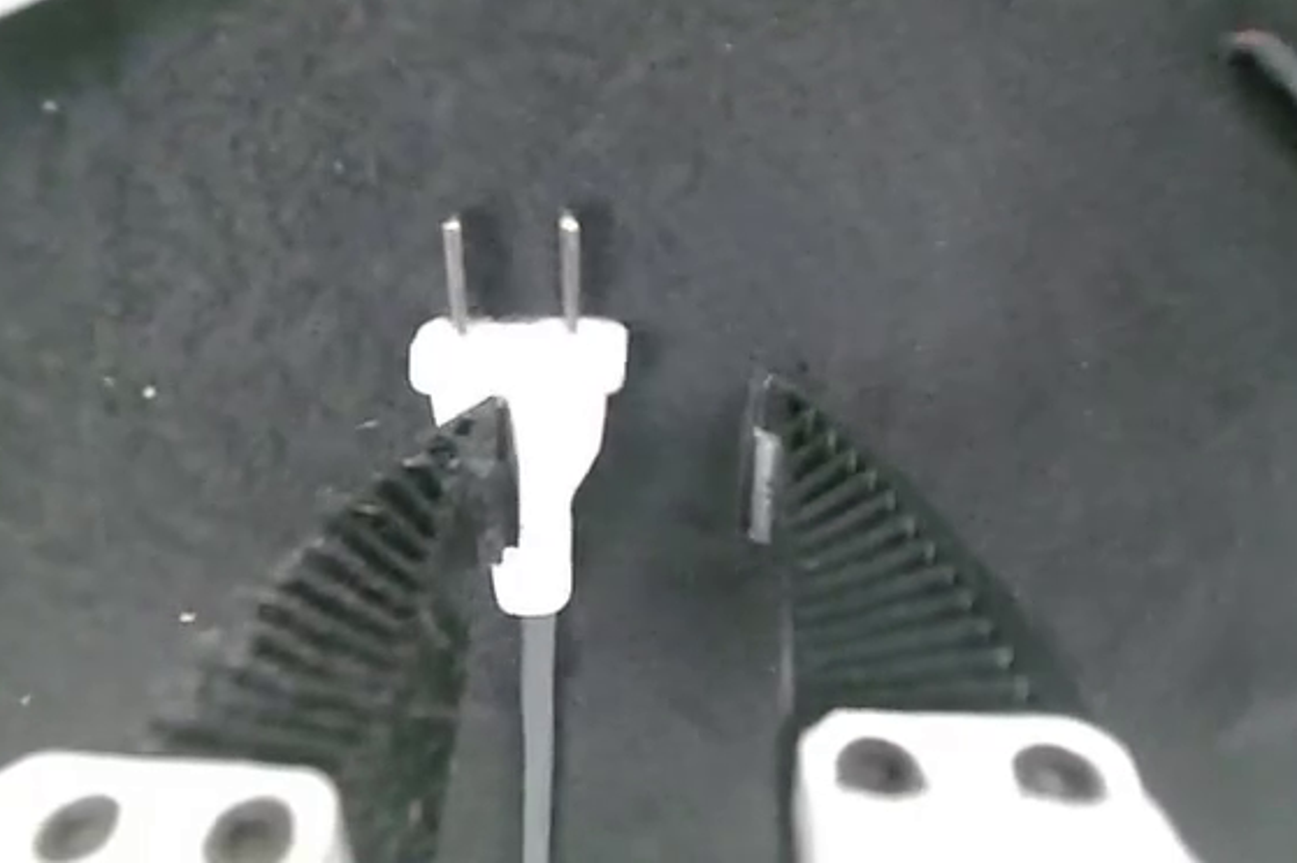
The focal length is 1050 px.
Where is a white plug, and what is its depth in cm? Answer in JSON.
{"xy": [555, 370], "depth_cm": 12.3}
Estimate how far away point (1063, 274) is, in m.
0.128
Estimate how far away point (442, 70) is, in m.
0.114
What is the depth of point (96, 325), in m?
0.122
